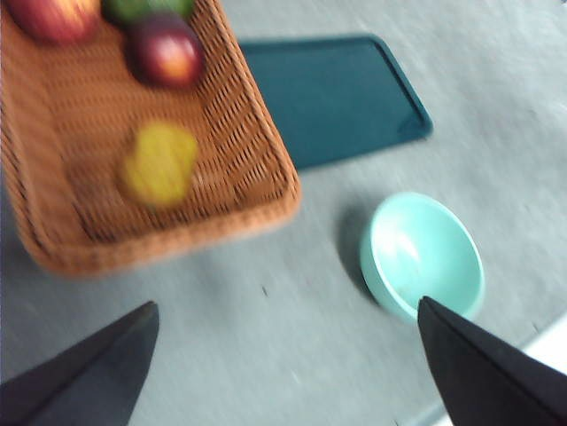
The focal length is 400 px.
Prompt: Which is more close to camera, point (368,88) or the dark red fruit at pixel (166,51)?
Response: Going with the dark red fruit at pixel (166,51).

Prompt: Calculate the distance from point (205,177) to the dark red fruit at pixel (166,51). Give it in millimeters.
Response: Roughly 108 millimeters in a straight line.

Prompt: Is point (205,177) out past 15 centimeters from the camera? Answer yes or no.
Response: yes

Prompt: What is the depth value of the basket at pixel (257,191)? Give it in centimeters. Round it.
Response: About 35 centimeters.

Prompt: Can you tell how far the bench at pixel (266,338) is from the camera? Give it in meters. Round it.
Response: It's 0.33 meters away.

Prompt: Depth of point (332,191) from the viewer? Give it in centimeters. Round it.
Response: 42 centimeters or so.

